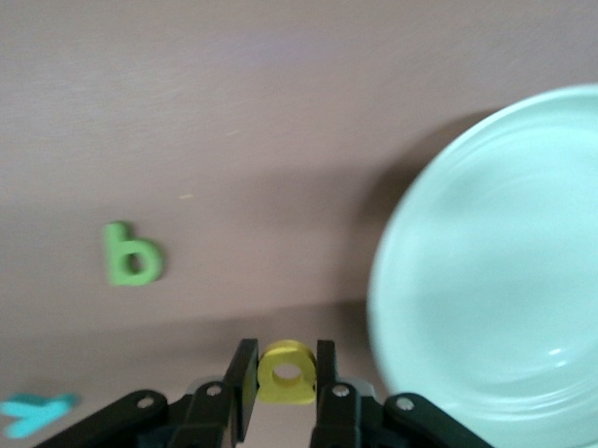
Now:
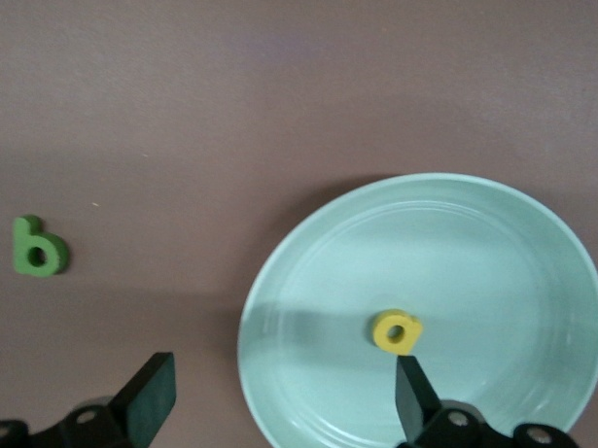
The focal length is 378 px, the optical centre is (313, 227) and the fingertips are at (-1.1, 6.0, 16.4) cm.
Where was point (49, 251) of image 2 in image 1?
[145, 256]
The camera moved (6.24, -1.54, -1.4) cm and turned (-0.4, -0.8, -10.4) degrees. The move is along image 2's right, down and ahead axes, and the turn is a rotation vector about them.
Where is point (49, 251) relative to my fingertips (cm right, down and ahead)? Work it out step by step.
Same point in image 1: (145, 256)
Lens distortion: small
Without the rotation = (145, 256) rotated by (0.4, 0.8, 10.4) degrees = (149, 223)
Disparity in x = 149 - 49 = 100 px
Pixels from centre = 149 - 313 = -164 px
Depth = (focal length × move right - pixels from centre × move ahead) / disparity = (378 × 6.24 - (-164) × (-1.4)) / 100 = (2358.72 - 229.6) / 100 = 2129.12 / 100 = 21.3 cm
Right of the camera ≈ -15.1 cm
Down from the camera ≈ 1.4 cm
From the fingertips = (right, down, depth) - fingertips = (-15.1, 1.4, 21.3) - (-1.1, 6.0, 16.4) = (-14.0, -4.6, 4.9) cm
Is that point where the fingertips would close? no
